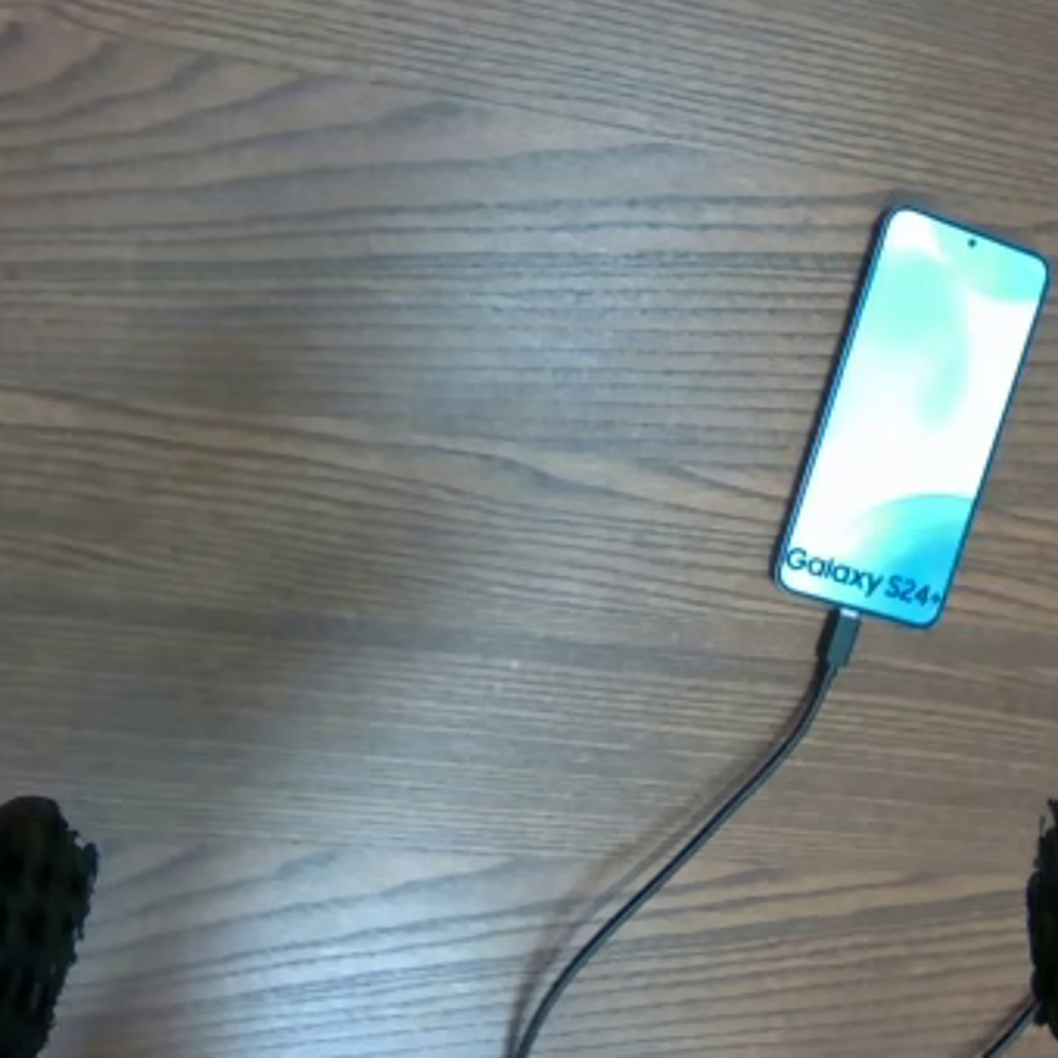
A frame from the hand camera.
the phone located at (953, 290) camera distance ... 39.9 cm
